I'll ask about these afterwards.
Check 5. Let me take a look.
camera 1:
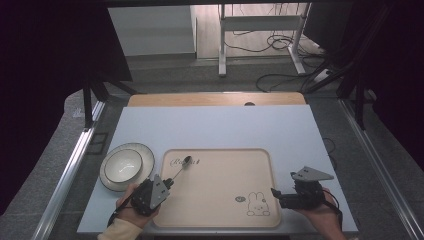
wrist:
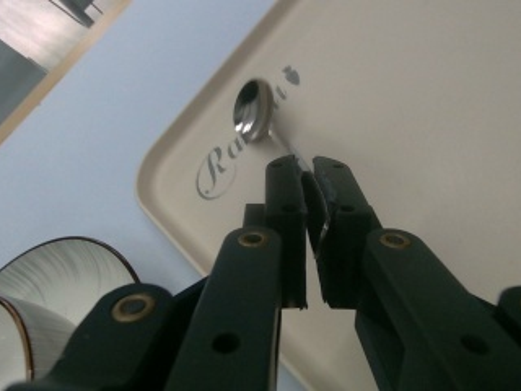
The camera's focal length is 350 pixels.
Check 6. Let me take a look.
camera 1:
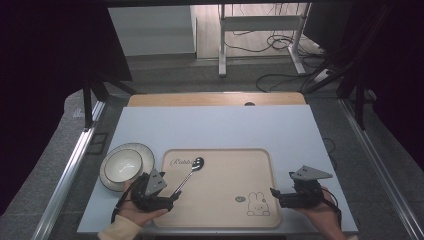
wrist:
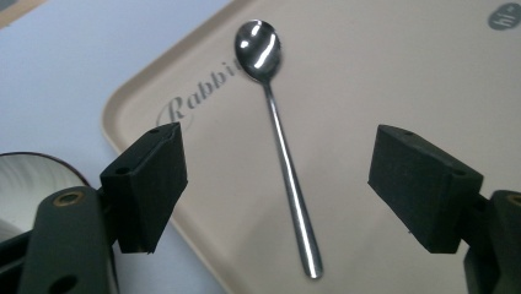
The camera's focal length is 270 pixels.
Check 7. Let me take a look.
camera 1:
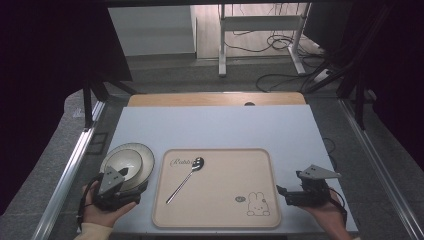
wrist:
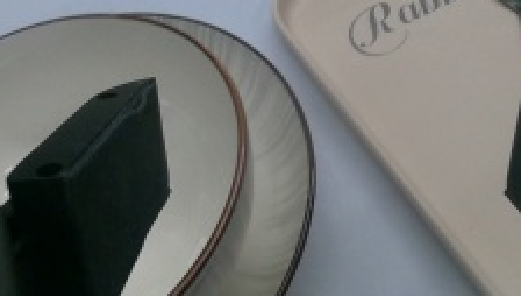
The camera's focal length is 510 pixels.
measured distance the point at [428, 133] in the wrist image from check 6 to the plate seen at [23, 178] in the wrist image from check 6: 26 centimetres
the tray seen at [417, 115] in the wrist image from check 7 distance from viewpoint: 22 centimetres
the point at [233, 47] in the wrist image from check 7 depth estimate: 22 centimetres
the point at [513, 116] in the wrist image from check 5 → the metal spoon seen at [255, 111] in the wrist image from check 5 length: 13 centimetres
